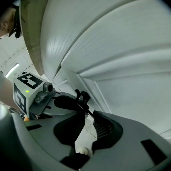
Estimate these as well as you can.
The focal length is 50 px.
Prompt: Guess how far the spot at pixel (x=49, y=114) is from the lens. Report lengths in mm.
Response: 87 mm

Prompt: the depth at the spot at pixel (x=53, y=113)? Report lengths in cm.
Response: 9.3 cm

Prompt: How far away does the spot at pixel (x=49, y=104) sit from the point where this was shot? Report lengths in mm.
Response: 111 mm

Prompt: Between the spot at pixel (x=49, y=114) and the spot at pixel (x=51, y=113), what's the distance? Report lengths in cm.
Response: 0.7 cm

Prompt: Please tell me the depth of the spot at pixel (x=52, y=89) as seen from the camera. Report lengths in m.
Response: 0.141 m

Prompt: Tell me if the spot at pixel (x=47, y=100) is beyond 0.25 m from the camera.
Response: nope

